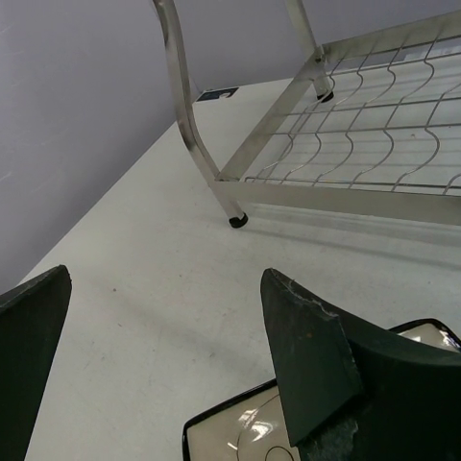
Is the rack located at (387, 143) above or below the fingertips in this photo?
Above.
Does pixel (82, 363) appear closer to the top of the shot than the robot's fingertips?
No.
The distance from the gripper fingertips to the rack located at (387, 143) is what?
15.7 inches.
